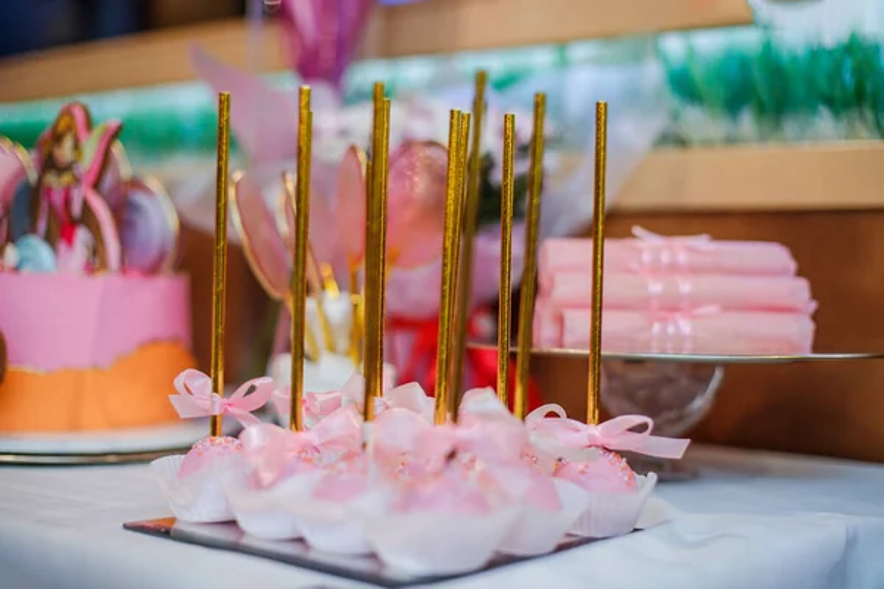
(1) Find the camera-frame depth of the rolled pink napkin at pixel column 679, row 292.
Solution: Approx. 96.2 cm
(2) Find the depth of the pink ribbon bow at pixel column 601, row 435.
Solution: Approx. 78.1 cm
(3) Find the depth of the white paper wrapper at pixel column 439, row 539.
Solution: Approx. 68.5 cm
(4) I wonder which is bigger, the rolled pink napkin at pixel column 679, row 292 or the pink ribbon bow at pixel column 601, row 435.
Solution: The rolled pink napkin
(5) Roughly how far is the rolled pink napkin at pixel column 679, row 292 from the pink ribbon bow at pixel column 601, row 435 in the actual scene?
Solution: Approx. 19.8 cm
